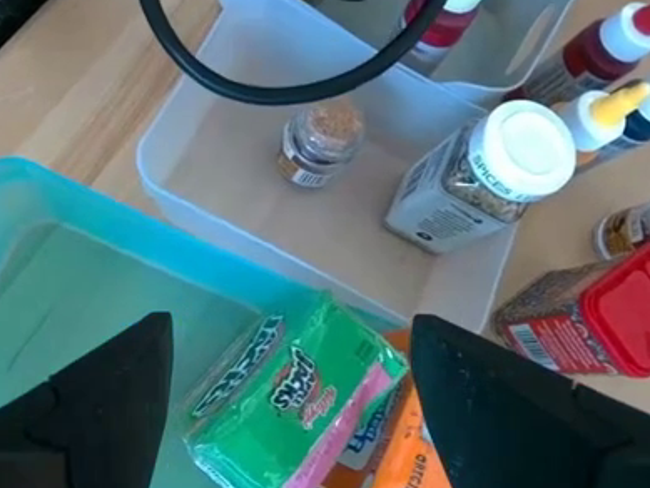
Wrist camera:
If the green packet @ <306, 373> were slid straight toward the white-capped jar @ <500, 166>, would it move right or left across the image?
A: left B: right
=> B: right
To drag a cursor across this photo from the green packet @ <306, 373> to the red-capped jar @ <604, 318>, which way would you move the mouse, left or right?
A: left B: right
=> B: right
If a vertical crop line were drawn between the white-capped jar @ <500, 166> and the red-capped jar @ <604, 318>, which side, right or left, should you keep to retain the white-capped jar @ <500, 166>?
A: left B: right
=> A: left
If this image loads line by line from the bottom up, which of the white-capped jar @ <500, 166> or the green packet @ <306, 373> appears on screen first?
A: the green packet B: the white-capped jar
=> A: the green packet
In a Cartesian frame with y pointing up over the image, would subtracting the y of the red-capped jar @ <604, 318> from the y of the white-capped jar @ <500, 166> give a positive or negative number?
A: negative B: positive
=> B: positive
